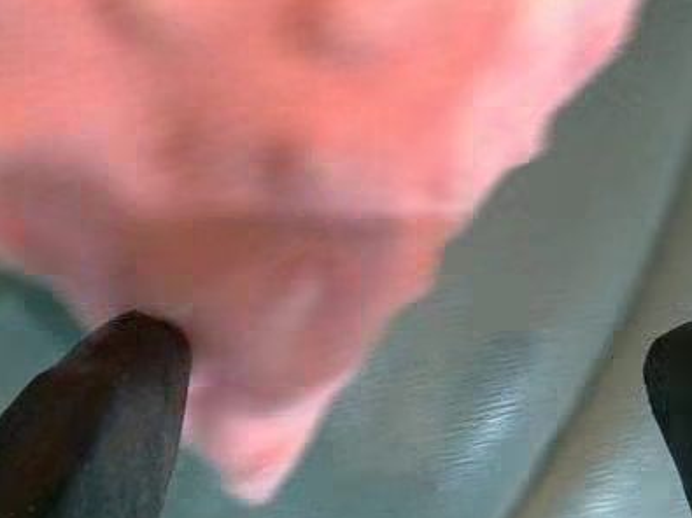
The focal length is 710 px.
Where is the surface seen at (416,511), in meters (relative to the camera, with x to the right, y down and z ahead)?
(0.019, 0.068, 0.186)

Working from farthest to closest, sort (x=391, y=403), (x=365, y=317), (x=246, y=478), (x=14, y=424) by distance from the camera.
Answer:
(x=391, y=403)
(x=246, y=478)
(x=365, y=317)
(x=14, y=424)

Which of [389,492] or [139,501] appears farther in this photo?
[389,492]

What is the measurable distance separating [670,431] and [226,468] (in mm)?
75

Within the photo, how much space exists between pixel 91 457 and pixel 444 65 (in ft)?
0.186

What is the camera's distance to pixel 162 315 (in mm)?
93

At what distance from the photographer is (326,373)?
11.0 cm

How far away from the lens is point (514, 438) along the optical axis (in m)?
0.193

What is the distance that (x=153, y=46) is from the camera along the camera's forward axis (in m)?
0.073

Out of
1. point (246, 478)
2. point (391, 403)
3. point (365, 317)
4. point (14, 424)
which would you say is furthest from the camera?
point (391, 403)

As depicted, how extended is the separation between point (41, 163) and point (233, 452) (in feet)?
0.198

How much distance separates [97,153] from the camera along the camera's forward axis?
79 millimetres

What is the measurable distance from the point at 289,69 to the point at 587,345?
152 mm

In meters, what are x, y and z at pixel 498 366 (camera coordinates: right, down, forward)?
(0.042, 0.029, 0.190)

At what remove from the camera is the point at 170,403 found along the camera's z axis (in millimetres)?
86

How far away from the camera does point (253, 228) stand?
0.087 meters

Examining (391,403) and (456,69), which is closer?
(456,69)

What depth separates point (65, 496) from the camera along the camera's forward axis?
0.063 meters

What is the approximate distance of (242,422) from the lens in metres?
0.111

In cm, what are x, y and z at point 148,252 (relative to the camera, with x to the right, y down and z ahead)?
(-2.5, -0.1, 8.9)

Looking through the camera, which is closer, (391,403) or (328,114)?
(328,114)

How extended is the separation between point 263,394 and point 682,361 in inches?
2.34

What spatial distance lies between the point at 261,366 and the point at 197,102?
0.131 feet
